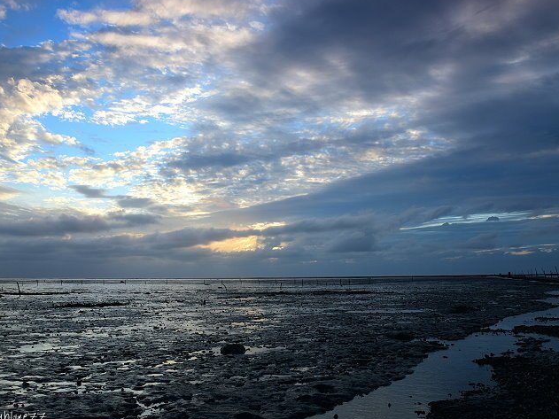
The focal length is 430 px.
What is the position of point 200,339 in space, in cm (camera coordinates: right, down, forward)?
(-573, 950, 3043)

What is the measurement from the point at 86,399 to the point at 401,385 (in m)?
12.5

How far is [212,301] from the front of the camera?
74.4 meters

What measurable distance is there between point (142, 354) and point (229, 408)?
11901 millimetres

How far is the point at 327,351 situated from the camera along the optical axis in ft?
84.2

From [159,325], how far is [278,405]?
1039 inches

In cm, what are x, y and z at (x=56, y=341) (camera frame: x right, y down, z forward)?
(-1583, 942, 2937)

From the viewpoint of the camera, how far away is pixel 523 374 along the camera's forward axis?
60.6 ft

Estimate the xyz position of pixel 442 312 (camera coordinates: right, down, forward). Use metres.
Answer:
(18.56, 11.88, 49.25)

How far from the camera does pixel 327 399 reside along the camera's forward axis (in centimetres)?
1577

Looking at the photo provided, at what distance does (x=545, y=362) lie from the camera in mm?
20634

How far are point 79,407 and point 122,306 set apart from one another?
165 ft

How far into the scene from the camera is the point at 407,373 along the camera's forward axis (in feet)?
65.6

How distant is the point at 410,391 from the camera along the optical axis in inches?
664

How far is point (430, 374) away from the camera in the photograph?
1980 cm

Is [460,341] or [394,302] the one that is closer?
[460,341]

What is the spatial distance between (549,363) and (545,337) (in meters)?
10.4

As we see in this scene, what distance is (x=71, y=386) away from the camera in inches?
674

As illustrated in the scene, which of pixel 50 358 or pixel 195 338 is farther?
pixel 195 338

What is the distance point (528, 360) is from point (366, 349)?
336 inches

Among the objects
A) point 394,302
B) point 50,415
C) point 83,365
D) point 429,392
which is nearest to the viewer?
point 50,415

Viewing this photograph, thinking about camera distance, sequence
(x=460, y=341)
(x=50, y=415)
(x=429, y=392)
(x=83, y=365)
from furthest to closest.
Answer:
(x=460, y=341), (x=83, y=365), (x=429, y=392), (x=50, y=415)

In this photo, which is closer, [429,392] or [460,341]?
[429,392]
